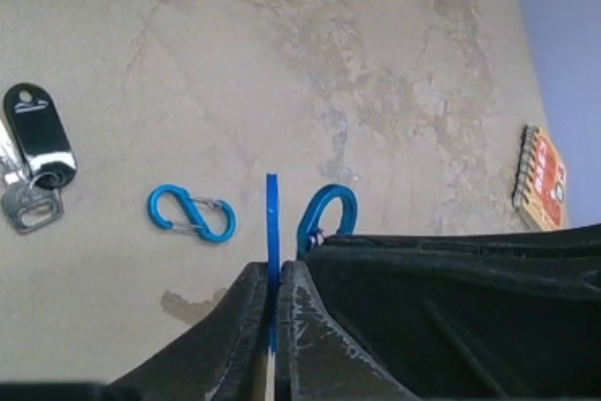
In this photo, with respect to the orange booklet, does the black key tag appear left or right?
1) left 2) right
1) left
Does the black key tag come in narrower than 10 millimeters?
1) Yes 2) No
2) No
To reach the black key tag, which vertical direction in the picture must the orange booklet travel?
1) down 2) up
2) up
